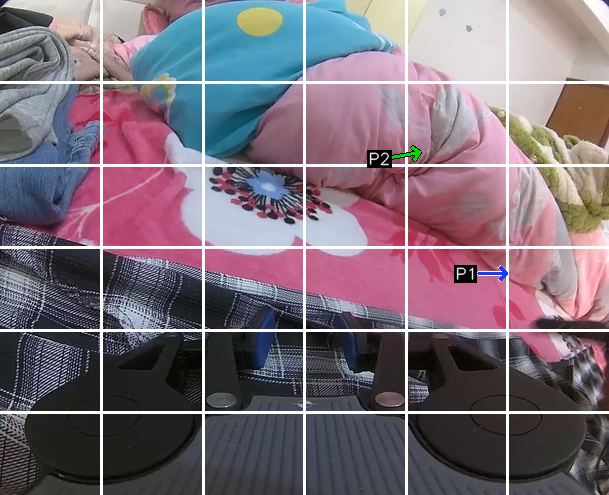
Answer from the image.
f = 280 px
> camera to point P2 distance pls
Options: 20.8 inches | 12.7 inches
12.7 inches
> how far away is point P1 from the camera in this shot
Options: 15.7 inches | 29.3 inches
15.7 inches
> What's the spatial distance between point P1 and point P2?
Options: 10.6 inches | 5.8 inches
10.6 inches
